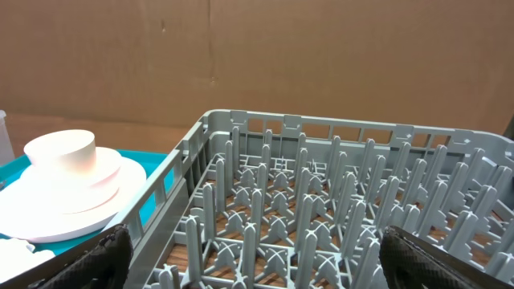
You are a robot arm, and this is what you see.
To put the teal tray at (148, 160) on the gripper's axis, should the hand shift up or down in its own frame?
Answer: down
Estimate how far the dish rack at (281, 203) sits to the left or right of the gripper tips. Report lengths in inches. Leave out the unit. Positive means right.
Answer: 1.4
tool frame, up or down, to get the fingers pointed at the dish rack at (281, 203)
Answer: down
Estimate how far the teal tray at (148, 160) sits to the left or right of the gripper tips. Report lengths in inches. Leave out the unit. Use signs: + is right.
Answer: -7.8
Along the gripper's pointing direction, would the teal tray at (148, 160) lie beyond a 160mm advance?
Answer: yes
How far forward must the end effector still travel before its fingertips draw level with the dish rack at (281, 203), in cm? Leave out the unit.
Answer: 22.4
